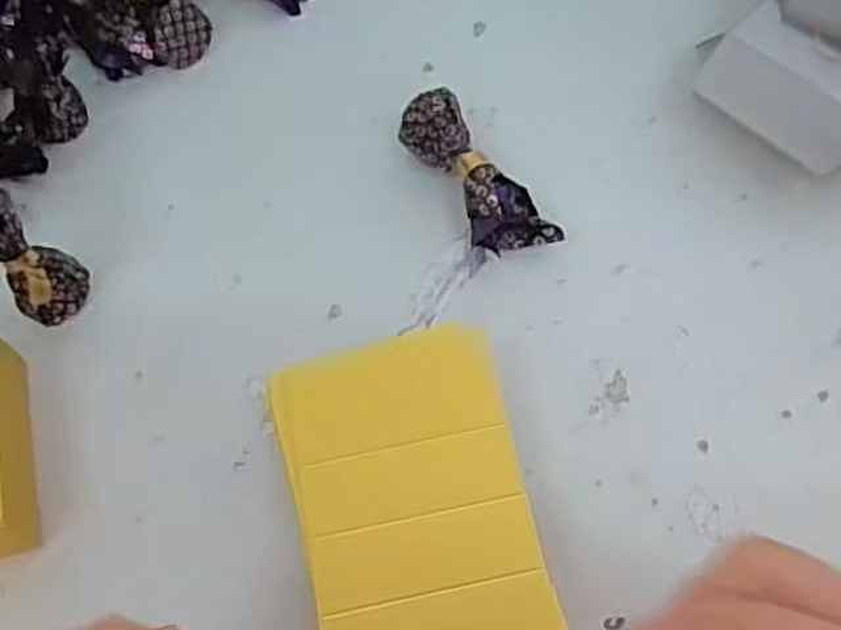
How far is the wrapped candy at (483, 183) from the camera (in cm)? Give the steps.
Endpoints: (416, 95), (537, 246)
Real size ≈ 8.8 cm
Size in the image = √((537 − 416)² + (246 − 95)²) = 193 px
Focal length ≈ 850 px
Depth = focal length × real size / size in the image = 850 × 8.8 / 193 = 38.8 cm
